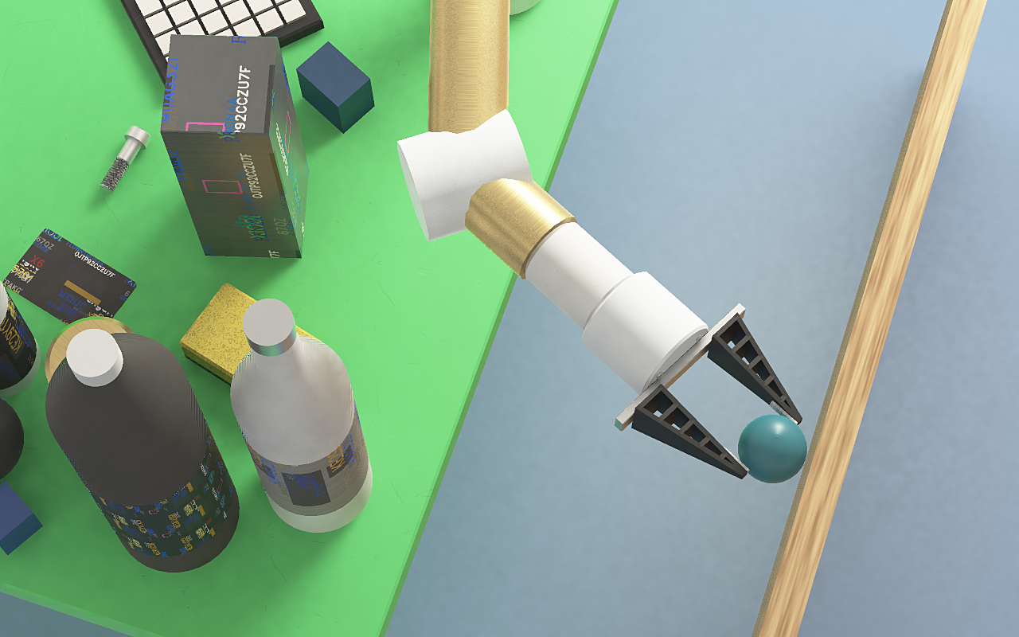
the bottle seen at (x=300, y=423) depth estimate = 139 centimetres
the card seen at (x=68, y=280) observed depth = 165 centimetres
depth at the bolt seen at (x=125, y=157) = 167 centimetres
distance camera to the block seen at (x=335, y=87) = 165 centimetres
camera range to pixel (x=367, y=490) = 156 centimetres
d(pixel (x=192, y=29), the card seen at (x=68, y=280)) = 22 centimetres
pixel (x=993, y=600) distance from lens = 219 centimetres
pixel (x=910, y=568) distance from lens = 221 centimetres
